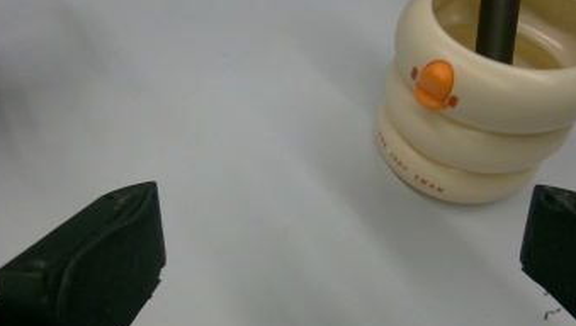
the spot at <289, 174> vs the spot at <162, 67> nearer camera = spot at <289, 174>
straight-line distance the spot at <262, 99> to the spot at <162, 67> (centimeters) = 9.1
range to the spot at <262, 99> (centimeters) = 28.0
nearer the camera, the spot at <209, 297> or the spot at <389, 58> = spot at <209, 297>
